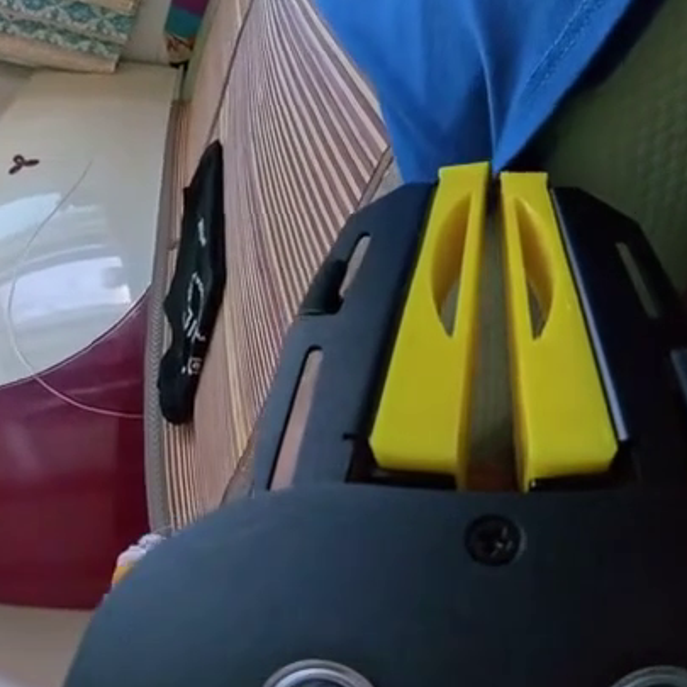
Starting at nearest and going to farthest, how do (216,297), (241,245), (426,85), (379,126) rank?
(426,85) < (379,126) < (241,245) < (216,297)

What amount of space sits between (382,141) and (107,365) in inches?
51.44

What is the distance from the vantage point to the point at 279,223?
1.715 ft

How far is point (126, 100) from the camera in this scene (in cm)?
218.8

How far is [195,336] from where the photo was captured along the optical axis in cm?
98.0

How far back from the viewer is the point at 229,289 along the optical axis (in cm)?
77.0

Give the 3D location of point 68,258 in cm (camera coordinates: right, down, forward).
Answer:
(-97.3, -21.7, 157.5)

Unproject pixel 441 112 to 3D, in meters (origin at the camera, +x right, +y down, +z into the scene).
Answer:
(0.053, -0.130, 0.246)

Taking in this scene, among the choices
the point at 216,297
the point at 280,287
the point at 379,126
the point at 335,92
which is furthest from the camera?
the point at 216,297

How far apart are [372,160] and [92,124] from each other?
2.245 m

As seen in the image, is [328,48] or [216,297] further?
[216,297]

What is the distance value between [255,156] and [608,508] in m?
0.672

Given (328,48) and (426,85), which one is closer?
(426,85)

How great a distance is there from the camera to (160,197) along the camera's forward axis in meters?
1.857

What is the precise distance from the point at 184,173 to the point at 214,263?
1.053 m

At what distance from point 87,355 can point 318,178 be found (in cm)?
123.0

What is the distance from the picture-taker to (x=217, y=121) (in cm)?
119.5

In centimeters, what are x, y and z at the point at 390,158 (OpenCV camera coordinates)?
(2.9, -12.1, 30.0)

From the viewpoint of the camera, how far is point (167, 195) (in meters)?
1.835

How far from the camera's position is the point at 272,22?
61.4 centimetres

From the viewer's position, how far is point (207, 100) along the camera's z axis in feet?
4.719

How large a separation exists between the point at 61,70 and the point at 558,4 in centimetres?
290.7

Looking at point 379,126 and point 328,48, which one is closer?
point 379,126
